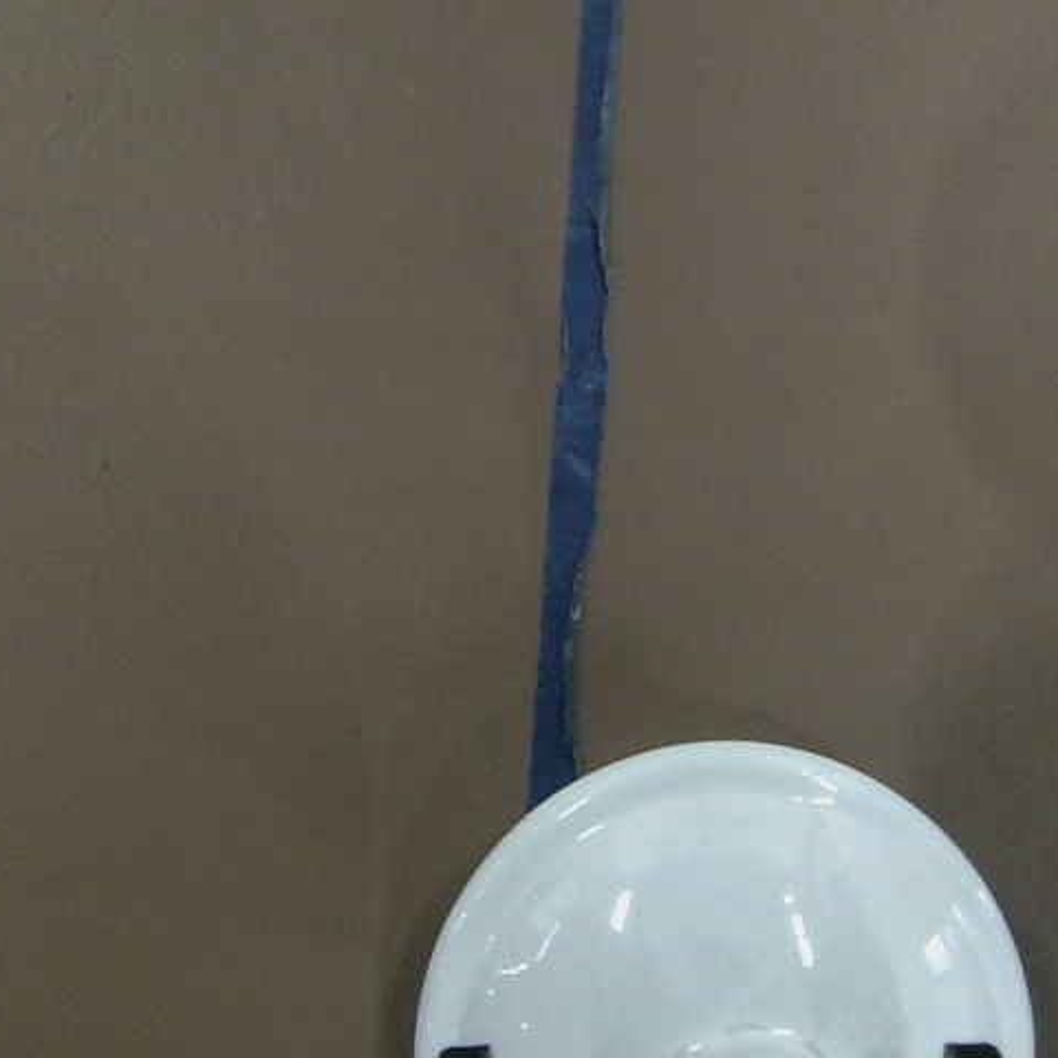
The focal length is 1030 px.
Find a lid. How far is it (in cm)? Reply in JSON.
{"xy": [721, 929], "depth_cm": 17.6}
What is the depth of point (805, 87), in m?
0.196
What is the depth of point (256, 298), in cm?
19.1
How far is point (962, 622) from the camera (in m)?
0.195
